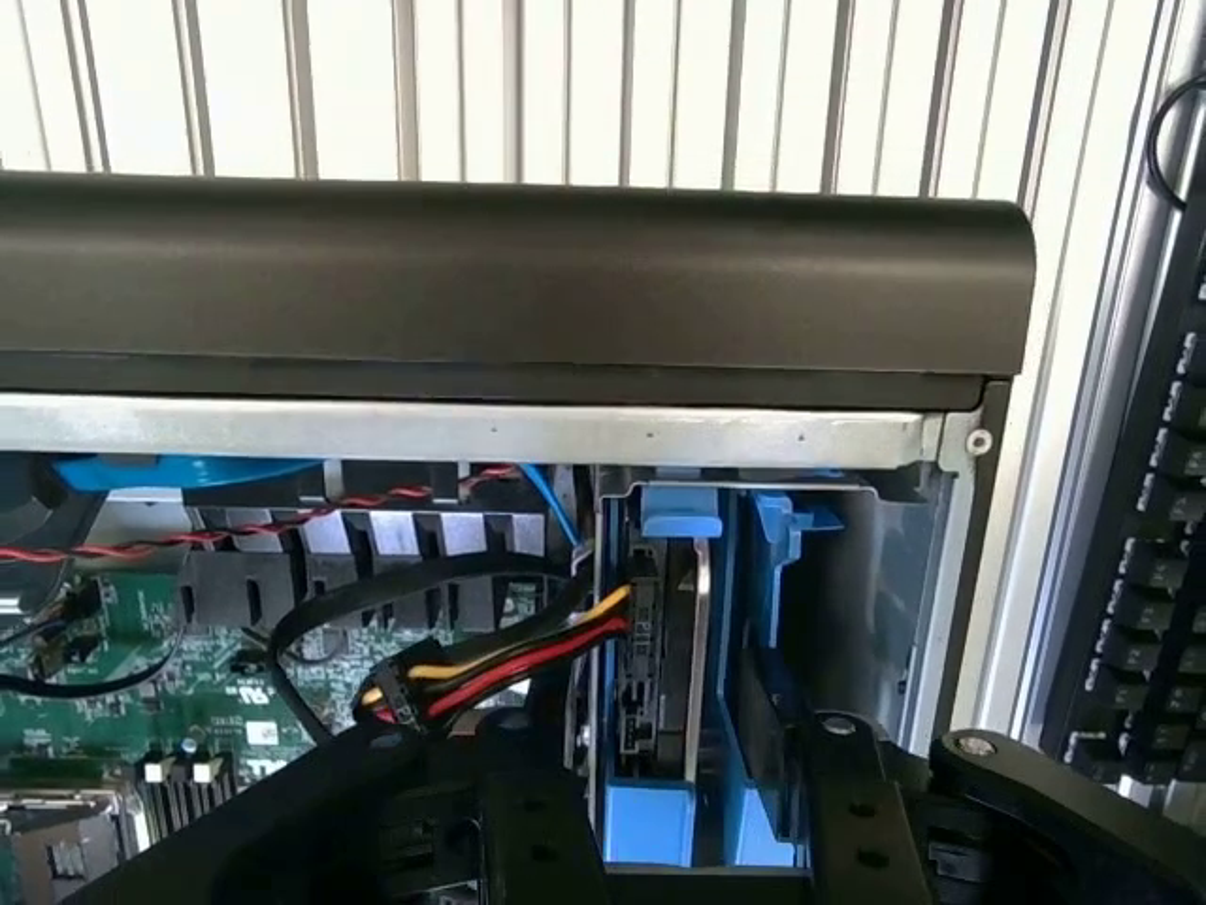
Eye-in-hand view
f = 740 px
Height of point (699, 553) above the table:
15.4 centimetres
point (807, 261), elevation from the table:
17.4 centimetres
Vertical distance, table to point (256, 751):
2.6 centimetres
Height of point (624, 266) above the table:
17.5 centimetres
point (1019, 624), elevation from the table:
0.0 centimetres
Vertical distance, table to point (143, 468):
16.7 centimetres
